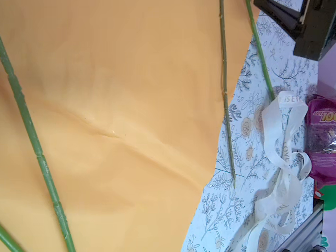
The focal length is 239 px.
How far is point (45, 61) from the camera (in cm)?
17.2
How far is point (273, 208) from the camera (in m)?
0.381
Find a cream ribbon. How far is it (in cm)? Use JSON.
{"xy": [288, 189], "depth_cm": 41.9}
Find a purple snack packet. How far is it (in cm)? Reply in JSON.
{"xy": [326, 139], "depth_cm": 45.1}
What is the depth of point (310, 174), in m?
0.489
